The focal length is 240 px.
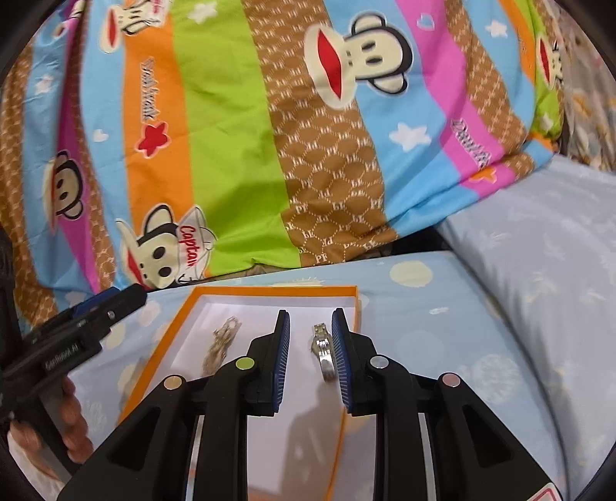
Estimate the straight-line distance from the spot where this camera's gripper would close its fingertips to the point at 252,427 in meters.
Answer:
0.124

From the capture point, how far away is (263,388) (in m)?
0.068

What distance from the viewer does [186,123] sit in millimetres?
324

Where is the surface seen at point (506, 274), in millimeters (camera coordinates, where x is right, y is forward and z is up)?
(200, 182, -16)

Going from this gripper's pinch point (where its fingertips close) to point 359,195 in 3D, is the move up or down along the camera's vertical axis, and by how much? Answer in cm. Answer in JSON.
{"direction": "up", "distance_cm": 11.9}

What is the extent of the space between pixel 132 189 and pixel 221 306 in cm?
27.2

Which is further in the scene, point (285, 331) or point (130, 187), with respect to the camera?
point (130, 187)

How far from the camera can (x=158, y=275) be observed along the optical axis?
0.363 metres

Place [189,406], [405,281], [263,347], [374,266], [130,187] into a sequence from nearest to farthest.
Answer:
[189,406] < [263,347] < [405,281] < [374,266] < [130,187]

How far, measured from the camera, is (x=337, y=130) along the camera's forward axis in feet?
1.066

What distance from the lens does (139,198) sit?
328 millimetres

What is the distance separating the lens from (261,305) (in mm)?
273

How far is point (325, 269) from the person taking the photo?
1.038 ft

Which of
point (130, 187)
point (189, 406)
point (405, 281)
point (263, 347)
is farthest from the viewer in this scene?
point (130, 187)

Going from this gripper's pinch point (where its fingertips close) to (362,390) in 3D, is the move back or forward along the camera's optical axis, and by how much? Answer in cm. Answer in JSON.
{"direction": "back", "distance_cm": 6.3}

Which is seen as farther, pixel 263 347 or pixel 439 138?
pixel 439 138

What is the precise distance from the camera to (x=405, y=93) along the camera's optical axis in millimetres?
305

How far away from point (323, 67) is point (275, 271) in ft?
1.129

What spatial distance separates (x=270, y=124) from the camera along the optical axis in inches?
12.42

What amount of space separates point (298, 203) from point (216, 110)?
0.221 meters

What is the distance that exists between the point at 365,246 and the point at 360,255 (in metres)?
0.024

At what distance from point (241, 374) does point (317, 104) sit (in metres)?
0.382

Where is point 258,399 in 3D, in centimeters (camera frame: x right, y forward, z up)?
(-1.6, 6.4, -4.3)

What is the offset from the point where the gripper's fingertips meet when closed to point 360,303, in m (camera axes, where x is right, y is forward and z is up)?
(0.054, 0.120, -0.011)

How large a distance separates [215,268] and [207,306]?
0.076 m

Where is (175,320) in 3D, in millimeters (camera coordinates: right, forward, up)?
(-161, 247, -74)
